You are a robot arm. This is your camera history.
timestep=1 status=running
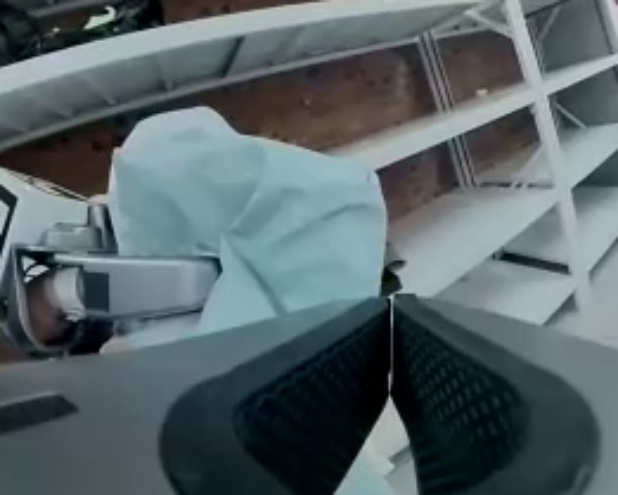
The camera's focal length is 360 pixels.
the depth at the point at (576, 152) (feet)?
4.7 ft

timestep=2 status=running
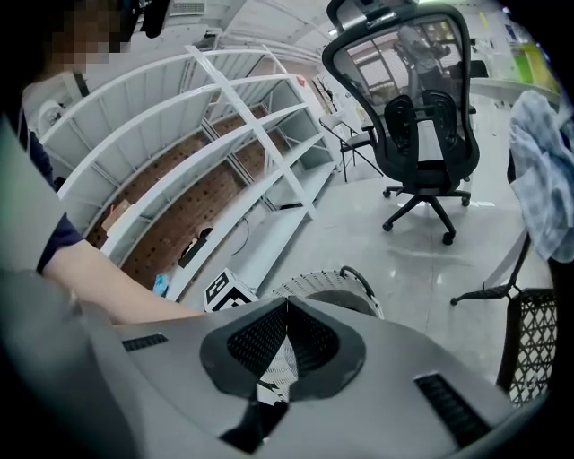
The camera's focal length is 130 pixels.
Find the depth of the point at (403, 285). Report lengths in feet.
1.7 ft

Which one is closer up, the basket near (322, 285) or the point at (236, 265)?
the basket near (322, 285)

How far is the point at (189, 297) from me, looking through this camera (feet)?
3.5 ft

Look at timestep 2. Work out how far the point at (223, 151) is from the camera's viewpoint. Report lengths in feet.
3.1 ft

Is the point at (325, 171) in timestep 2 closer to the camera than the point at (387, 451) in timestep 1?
no

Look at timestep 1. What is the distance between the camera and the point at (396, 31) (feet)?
4.2 ft

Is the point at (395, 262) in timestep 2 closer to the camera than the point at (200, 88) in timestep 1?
yes

